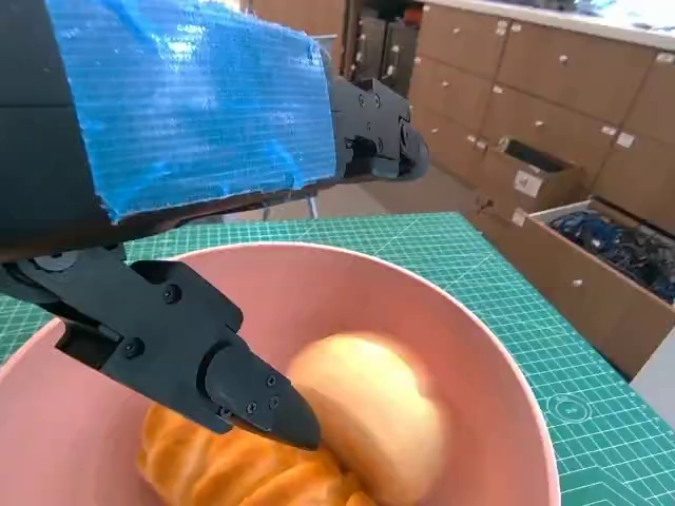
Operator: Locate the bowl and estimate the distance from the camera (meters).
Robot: column 496, row 369, 0.17 meters
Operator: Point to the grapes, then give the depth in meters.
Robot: I can't find the grapes in this picture.
